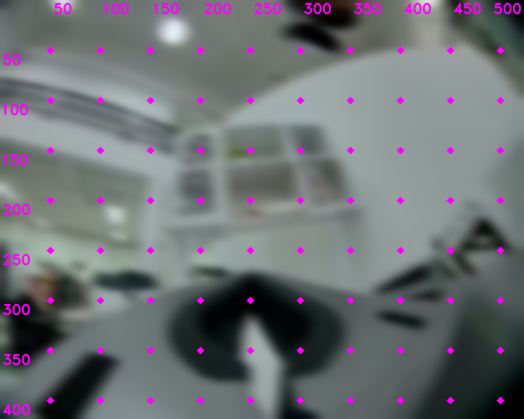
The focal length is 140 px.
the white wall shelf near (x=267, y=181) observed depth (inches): 36.0
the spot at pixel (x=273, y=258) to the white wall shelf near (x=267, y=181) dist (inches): 29.2
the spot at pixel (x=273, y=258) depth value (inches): 50.5
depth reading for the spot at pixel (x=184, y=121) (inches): 125.0
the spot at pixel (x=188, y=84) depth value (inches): 102.1
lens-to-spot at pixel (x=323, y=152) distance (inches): 36.1
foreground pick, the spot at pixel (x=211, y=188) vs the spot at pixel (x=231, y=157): spot at pixel (x=211, y=188)
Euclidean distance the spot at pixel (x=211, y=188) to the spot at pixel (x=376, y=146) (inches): 36.8
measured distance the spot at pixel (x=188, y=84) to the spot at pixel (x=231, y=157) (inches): 148.3
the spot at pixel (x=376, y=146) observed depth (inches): 26.3
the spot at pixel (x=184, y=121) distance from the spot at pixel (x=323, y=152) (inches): 156.0
